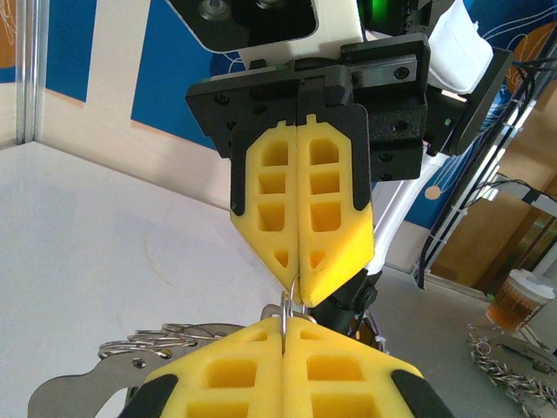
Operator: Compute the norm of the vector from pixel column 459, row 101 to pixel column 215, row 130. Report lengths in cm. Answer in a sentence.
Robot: It's about 34.0 centimetres.
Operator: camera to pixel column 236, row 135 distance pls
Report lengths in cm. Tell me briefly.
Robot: About 13.4 centimetres from the camera.
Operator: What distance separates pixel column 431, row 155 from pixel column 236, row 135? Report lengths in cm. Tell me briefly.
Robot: Just about 35.8 centimetres.
